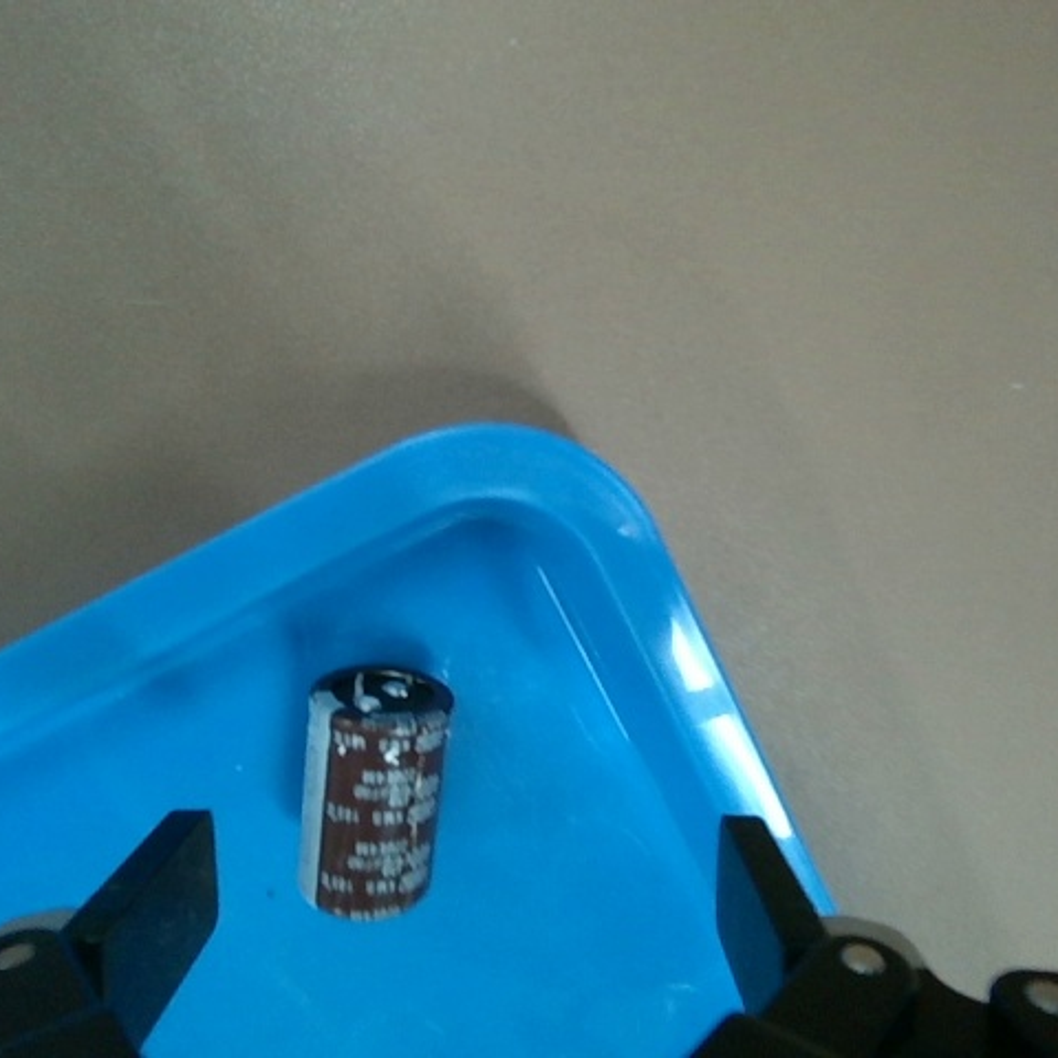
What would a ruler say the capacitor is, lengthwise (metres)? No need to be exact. approx. 0.05 metres
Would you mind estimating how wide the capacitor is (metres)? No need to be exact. approx. 0.03 metres
